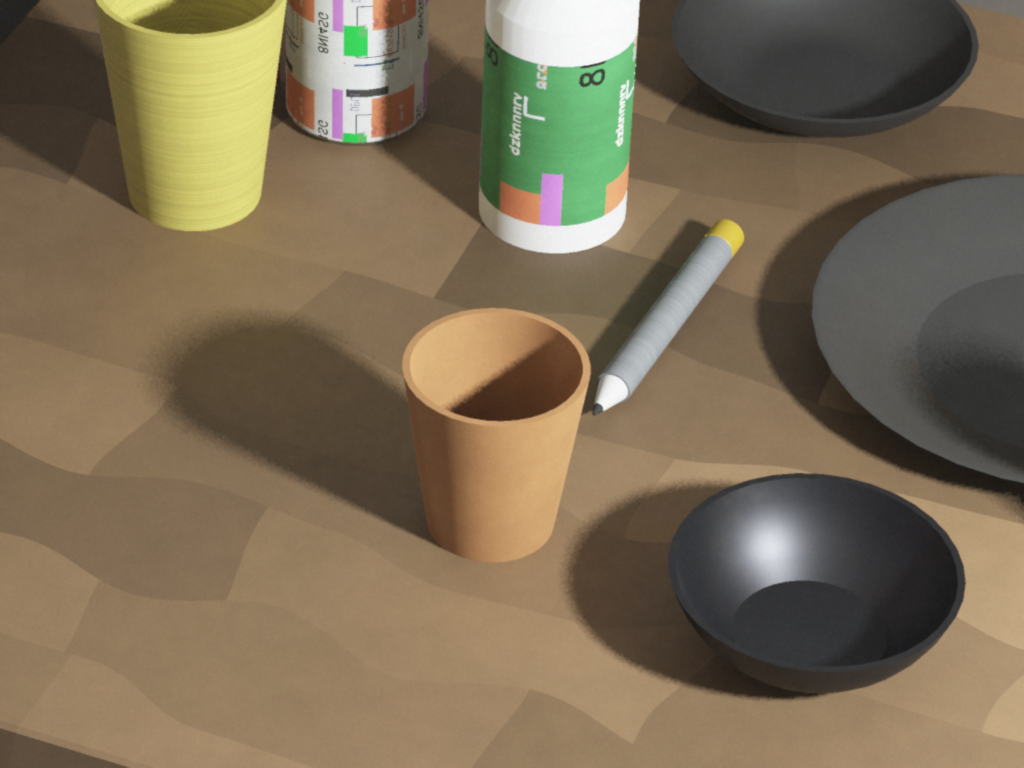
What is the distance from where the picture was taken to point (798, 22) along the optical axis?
1.850 meters

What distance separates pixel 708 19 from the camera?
72.00 inches

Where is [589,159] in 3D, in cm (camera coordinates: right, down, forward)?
(3.4, -9.9, 168.4)

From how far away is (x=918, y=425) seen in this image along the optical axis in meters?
1.600

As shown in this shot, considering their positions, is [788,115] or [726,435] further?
[788,115]

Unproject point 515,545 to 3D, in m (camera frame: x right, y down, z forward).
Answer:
(0.001, 0.065, 1.544)

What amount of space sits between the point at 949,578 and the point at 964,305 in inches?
8.51

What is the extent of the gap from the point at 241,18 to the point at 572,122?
163mm

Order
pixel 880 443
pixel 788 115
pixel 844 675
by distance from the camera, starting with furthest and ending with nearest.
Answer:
1. pixel 788 115
2. pixel 880 443
3. pixel 844 675

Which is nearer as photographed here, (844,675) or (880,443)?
(844,675)

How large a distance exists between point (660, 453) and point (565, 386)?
0.081m

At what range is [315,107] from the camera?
175.9cm

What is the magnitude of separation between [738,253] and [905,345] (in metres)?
0.099

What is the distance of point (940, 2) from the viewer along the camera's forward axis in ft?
6.001

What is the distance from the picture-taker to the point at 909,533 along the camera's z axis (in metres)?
1.528

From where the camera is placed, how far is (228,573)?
5.048 feet

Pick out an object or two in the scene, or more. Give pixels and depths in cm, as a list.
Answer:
- cup (494,464): 150.6 cm
- marker (667,315): 165.6 cm

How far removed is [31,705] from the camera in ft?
4.841
